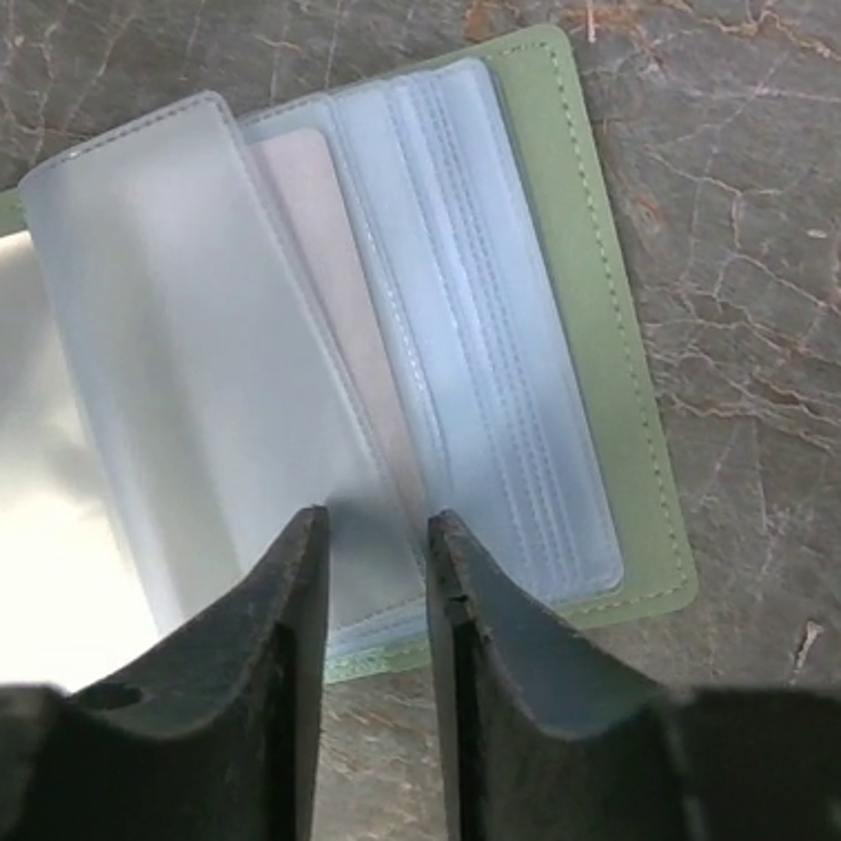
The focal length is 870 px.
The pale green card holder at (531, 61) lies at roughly fifteen centimetres from the camera.
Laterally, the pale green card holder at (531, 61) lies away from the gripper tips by three centimetres to the right.
